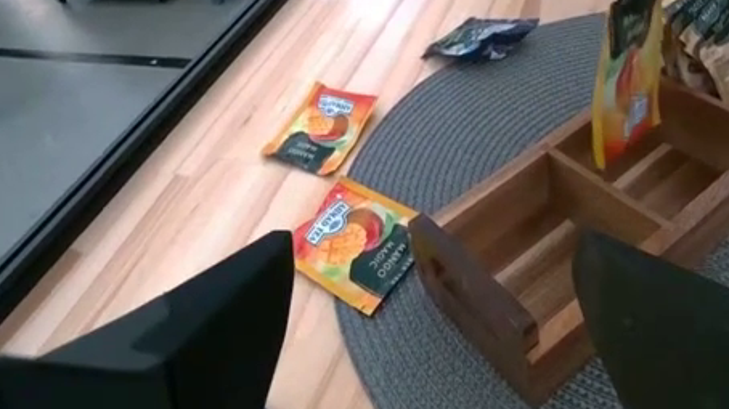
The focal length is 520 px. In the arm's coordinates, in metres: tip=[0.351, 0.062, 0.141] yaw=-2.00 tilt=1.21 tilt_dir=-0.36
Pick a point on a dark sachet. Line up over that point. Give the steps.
Dark sachet: pixel (479, 37)
Spot straight below the gripper: below the image
Error right in the image: about 0.037 m
Error up in the image: about 0.287 m
Image right, in the arm's axes = (cos(yaw), sin(yaw)) = (cos(-2.00), sin(-2.00)) = (-0.416, -0.909)
Image up, in the arm's axes = (-sin(yaw), cos(yaw)) = (0.909, -0.416)
Move = error right * image right + error up * image up = 0.037 * (-0.416, -0.909) + 0.287 * (0.909, -0.416) = (0.245, -0.153) m
Target = tip + move = (0.351, 0.062) + (0.245, -0.153) = (0.596, -0.091) m
Distance to move = sqrt(0.245^2 + (-0.153)^2) = 0.289 m
Lined up already (within 0.02 m)? 0.289 >= 0.02, so no
